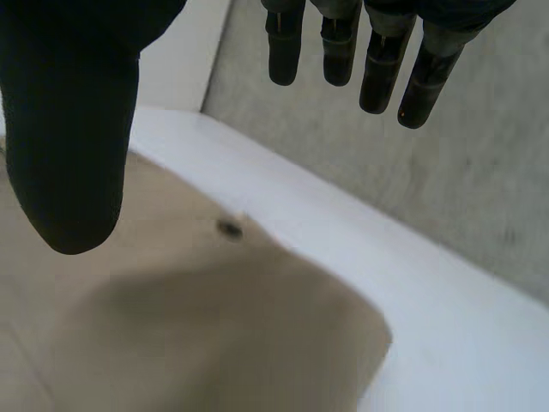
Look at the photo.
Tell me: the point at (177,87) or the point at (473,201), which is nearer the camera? the point at (473,201)
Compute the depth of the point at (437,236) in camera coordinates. 23.9 inches
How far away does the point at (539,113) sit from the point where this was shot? 19.9 inches
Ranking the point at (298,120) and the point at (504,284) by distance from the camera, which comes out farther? the point at (298,120)
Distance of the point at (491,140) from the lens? 21.5 inches
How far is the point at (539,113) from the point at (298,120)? 17.2 inches
